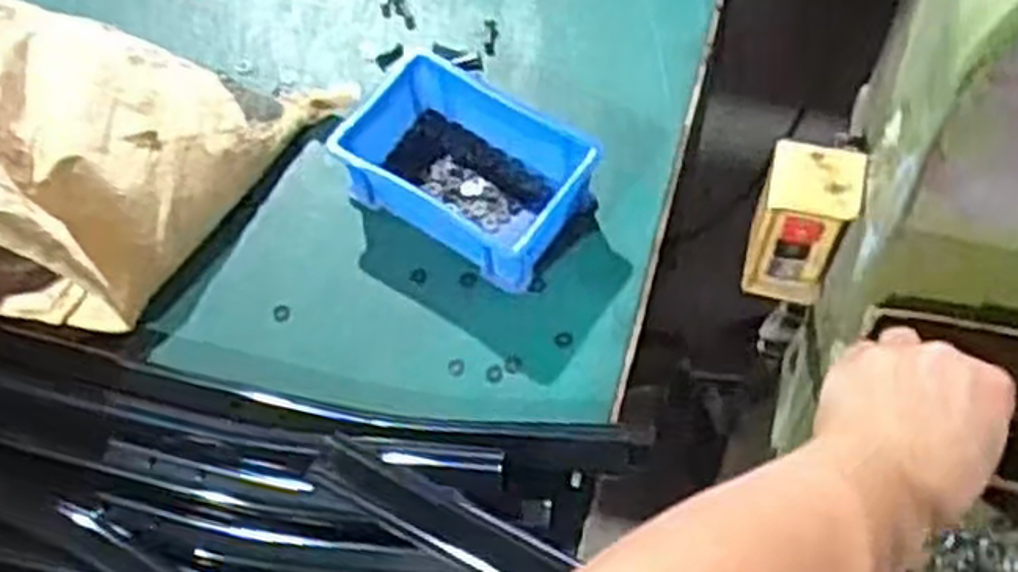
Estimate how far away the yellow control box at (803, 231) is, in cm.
63.8
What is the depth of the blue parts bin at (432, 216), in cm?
68.0
